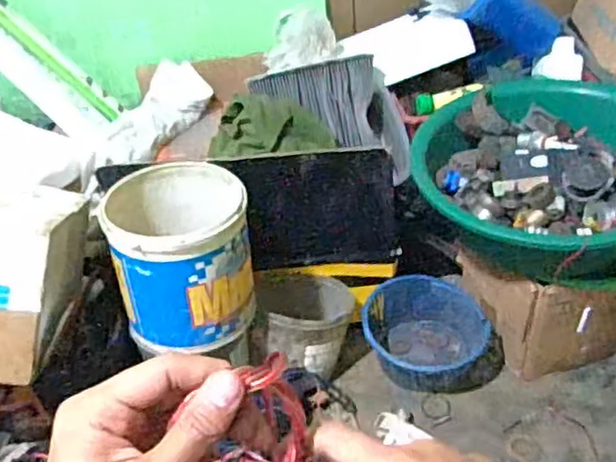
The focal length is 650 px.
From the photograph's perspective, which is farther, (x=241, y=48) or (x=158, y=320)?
(x=241, y=48)

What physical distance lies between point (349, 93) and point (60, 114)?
47.3 cm

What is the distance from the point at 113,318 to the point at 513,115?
0.658 meters

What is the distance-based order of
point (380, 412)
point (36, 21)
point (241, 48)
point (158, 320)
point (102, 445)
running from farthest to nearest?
point (241, 48)
point (36, 21)
point (380, 412)
point (158, 320)
point (102, 445)

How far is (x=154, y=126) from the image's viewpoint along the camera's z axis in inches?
41.79

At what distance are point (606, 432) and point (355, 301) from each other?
0.393 metres

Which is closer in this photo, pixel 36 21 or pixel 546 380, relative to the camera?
pixel 546 380

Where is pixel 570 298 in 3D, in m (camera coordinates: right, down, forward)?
(0.346, 0.089, 0.856)

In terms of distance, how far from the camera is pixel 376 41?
3.579 feet

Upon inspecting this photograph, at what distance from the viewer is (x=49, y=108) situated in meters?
1.051

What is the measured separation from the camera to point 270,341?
91.7cm

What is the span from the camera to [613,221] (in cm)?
83.1

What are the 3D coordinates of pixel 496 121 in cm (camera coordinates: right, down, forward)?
(27.6, -16.1, 95.2)

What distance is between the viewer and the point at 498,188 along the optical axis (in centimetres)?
84.2

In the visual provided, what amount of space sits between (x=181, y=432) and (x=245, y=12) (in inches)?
39.04

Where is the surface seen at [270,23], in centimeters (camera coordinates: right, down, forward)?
(-6.6, -36.8, 115.4)

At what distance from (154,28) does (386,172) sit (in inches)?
20.38

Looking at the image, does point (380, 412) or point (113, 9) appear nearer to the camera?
point (380, 412)

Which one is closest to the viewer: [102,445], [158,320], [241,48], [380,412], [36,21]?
[102,445]

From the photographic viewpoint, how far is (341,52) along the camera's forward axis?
43.43 inches

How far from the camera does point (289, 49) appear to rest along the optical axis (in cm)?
110.8

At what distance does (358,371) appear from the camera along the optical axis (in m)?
1.006

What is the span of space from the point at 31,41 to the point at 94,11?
121 millimetres
